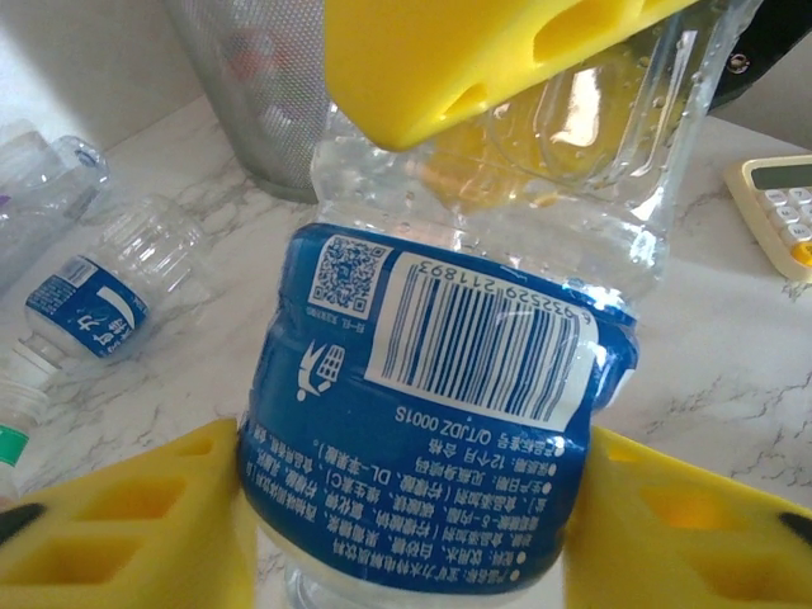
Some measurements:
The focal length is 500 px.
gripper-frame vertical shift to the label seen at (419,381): Up: 1.2 inches
